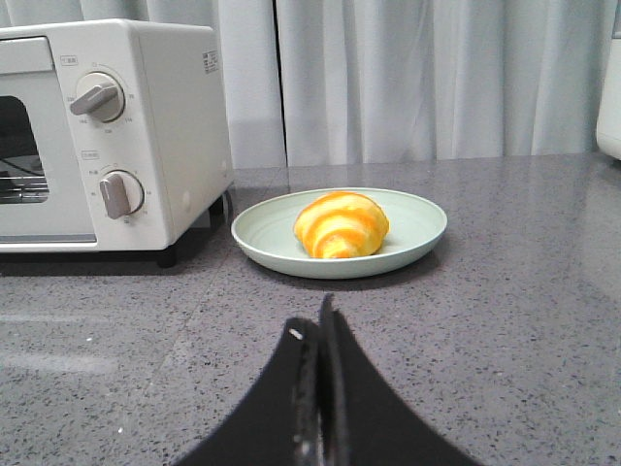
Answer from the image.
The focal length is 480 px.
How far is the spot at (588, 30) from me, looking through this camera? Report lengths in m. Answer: 0.673 m
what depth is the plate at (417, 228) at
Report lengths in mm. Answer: 455 mm
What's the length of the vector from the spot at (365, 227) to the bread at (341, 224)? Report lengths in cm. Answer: 2.2 cm
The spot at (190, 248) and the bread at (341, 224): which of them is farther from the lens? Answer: the spot at (190, 248)
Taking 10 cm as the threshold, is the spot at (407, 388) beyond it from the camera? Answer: yes
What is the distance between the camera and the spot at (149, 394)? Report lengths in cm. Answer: 27.0 cm
